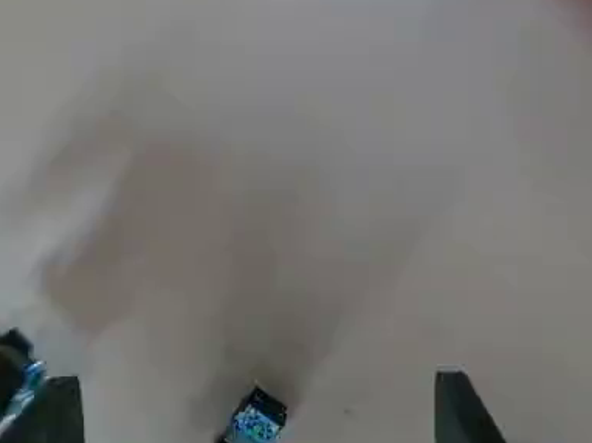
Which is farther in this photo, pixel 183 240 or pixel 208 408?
pixel 208 408

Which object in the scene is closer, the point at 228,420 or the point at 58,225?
the point at 58,225

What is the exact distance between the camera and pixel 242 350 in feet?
1.634

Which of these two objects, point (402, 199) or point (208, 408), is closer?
point (402, 199)

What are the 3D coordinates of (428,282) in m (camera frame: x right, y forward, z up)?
(0.102, 0.466, -0.046)

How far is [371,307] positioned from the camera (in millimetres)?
476

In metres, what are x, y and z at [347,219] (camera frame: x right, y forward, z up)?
(0.039, 0.456, 0.002)

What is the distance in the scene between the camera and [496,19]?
402 millimetres

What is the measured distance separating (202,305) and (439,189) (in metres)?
0.207

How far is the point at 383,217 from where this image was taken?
1.486 feet

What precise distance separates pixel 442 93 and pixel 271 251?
6.86 inches

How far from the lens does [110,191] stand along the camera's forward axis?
18.28 inches

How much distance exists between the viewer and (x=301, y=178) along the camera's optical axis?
0.449 m

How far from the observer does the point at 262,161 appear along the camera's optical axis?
44.7 centimetres

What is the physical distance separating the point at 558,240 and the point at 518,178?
5.7cm

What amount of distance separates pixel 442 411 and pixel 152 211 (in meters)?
0.364

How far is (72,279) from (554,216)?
0.378m

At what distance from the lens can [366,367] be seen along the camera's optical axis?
19.38 inches

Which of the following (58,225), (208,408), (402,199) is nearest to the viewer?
(402,199)

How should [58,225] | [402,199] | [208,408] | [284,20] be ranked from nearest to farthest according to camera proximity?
[284,20] → [402,199] → [58,225] → [208,408]

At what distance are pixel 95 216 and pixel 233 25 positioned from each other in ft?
0.604

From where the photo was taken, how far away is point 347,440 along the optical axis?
51.4 cm

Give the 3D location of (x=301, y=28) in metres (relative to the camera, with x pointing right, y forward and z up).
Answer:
(0.004, 0.415, 0.137)
